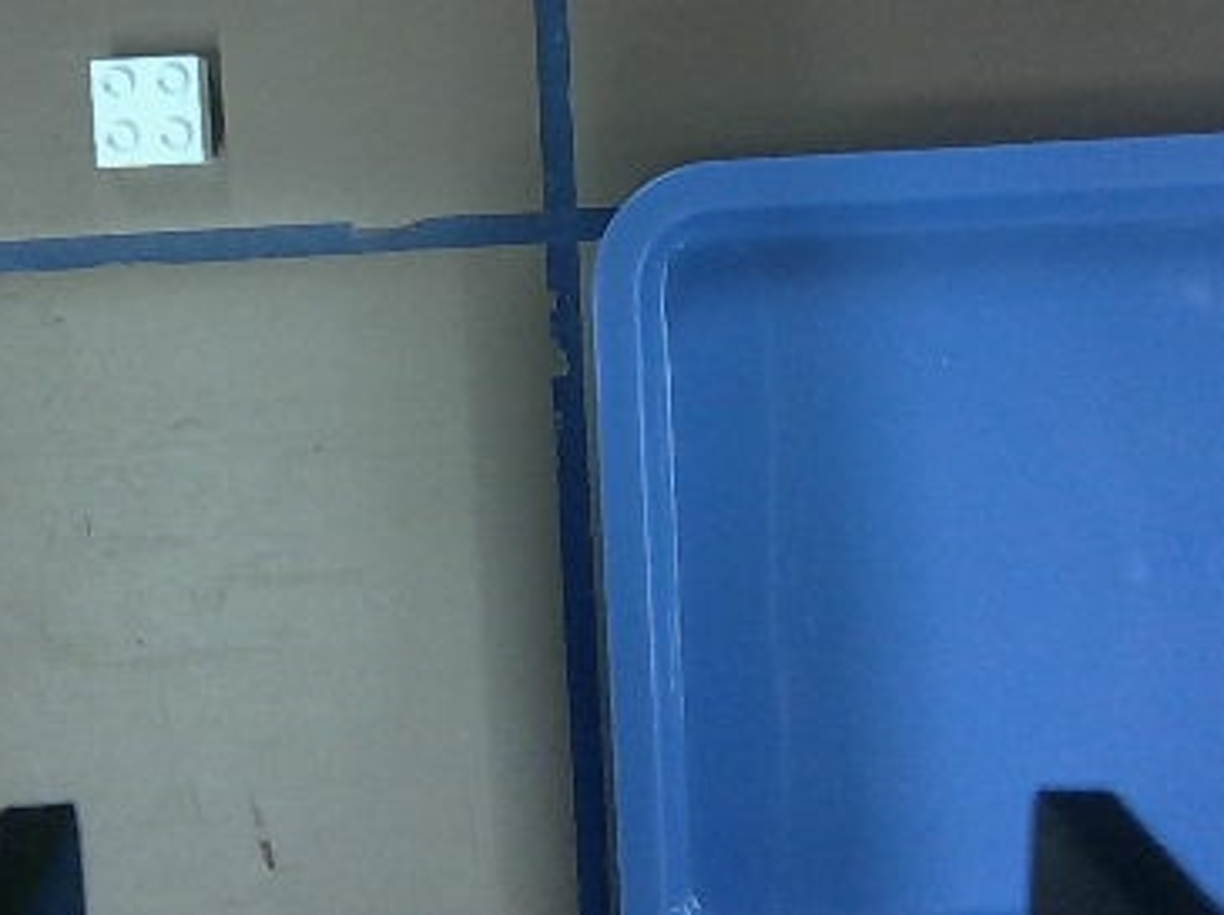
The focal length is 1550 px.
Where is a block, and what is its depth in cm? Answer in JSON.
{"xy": [155, 108], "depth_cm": 47.5}
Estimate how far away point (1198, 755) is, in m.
0.48
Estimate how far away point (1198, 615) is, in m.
0.48
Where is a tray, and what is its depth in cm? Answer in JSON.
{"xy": [1054, 574], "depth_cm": 48.2}
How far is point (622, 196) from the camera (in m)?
0.48
